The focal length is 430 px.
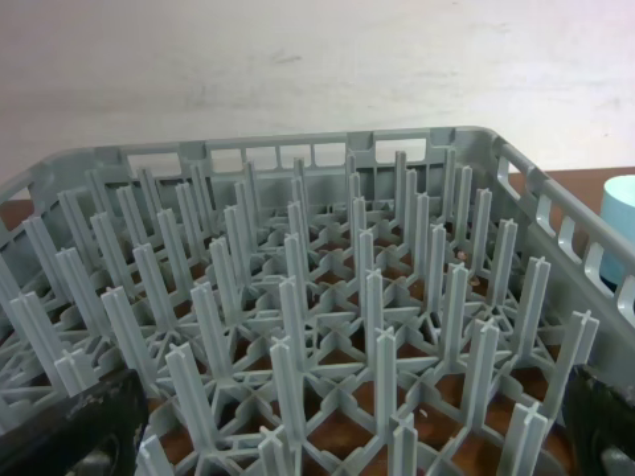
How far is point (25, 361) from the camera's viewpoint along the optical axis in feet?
1.096

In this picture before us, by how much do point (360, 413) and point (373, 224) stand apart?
0.249 meters

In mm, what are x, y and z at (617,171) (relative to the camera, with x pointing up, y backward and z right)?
(98, -587, 439)

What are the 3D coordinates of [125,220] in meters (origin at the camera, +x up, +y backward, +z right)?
(0.019, -0.474, -0.202)

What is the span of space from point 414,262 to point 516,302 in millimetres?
95

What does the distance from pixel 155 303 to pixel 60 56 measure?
39.7 cm

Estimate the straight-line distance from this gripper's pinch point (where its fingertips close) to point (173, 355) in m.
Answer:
0.151

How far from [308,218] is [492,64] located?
1.040 ft

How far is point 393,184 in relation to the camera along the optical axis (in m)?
0.513

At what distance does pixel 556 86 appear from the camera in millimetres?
549

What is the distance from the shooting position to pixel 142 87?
0.570 meters

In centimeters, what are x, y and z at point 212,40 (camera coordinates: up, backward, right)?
(24.2, -53.9, -12.7)

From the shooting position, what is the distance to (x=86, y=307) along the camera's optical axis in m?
0.349

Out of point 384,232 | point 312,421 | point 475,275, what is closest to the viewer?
point 312,421

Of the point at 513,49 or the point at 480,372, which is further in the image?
the point at 513,49

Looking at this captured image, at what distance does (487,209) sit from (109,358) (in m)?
0.330

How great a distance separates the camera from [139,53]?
0.551 m

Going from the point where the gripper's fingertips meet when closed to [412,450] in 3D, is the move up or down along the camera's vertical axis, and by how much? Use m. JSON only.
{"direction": "down", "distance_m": 0.077}

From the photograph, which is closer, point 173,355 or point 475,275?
point 173,355

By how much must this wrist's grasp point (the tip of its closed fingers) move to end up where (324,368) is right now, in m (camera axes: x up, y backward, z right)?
(-0.055, -0.198, -0.003)

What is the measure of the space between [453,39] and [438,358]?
1.369 ft

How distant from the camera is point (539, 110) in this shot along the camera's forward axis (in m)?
0.565

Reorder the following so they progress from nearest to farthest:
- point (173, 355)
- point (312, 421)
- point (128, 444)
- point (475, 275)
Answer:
1. point (128, 444)
2. point (173, 355)
3. point (312, 421)
4. point (475, 275)

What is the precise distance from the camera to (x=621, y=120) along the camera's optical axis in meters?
0.568

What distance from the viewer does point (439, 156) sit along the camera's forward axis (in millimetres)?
494

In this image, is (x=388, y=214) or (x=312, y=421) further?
(x=388, y=214)

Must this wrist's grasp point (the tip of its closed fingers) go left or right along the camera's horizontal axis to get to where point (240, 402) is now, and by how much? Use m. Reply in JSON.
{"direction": "left", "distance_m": 0.058}
